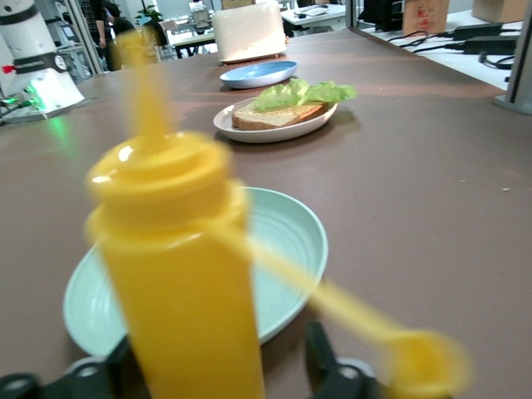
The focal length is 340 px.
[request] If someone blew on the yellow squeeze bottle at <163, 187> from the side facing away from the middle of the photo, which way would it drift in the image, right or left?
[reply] right
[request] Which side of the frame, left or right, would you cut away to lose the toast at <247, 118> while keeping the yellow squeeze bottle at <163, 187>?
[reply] right
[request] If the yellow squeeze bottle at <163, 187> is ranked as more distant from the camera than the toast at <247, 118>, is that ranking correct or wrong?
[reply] wrong
